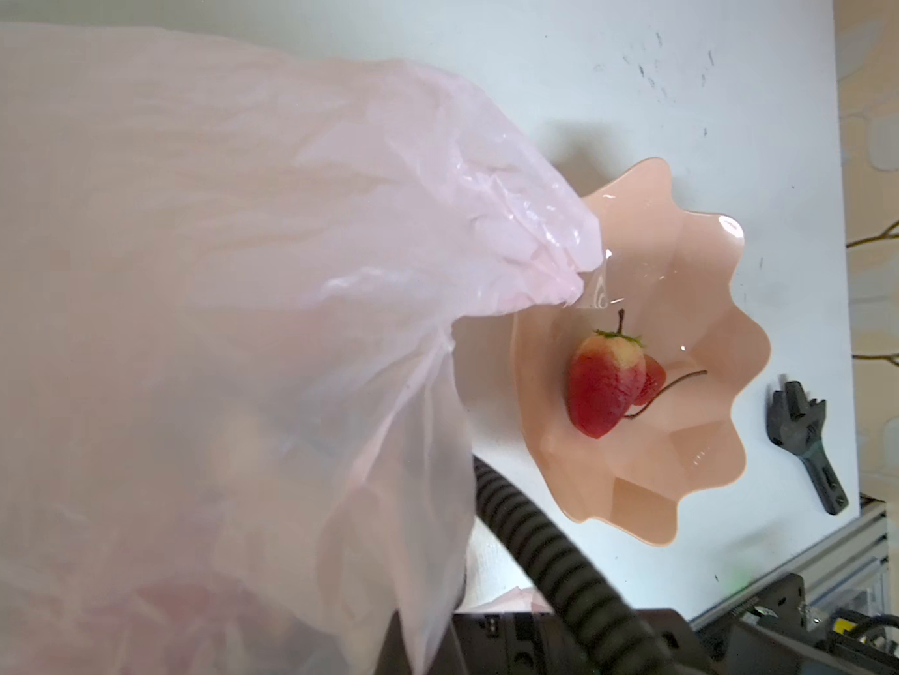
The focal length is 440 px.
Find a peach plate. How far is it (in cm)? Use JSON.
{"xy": [622, 479], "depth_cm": 35.2}
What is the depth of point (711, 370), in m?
0.370
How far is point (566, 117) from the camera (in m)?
0.348
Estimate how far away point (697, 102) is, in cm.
40.9
